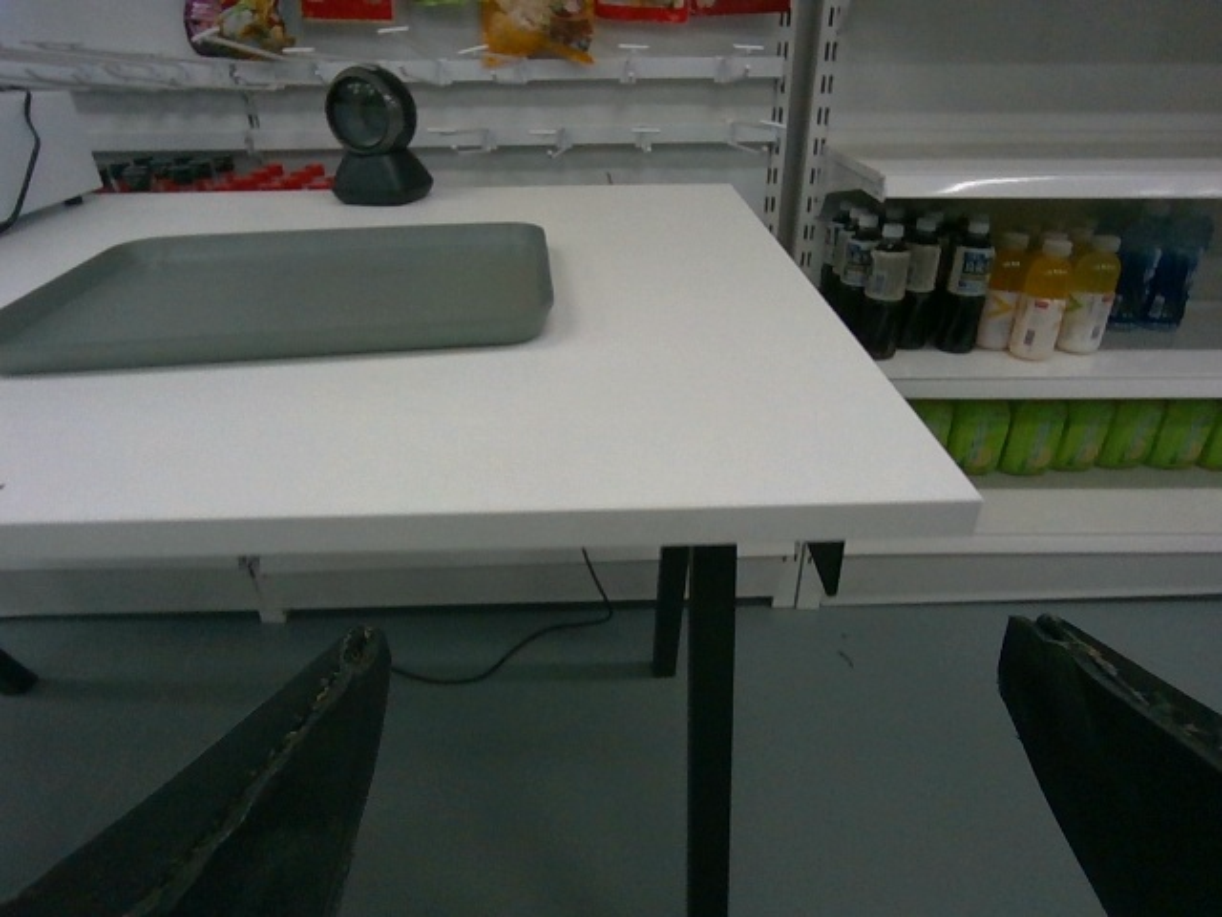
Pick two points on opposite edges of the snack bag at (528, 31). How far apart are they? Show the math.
Actual size: about 17.3 cm
Opposite edges: (484, 31), (592, 31)
Size in the image = 592 - 484 = 108 px
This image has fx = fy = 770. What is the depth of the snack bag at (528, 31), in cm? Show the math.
Distance = focal length * actual size / size in the image = 770 * 17.3 / 108 = 123.3 cm
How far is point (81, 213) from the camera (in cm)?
81.5
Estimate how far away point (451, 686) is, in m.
1.219
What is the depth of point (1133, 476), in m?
1.423
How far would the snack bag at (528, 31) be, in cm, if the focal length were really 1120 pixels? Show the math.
Distance = focal length * actual size / size in the image = 1120 * 17.3 / 108 = 179.4 cm
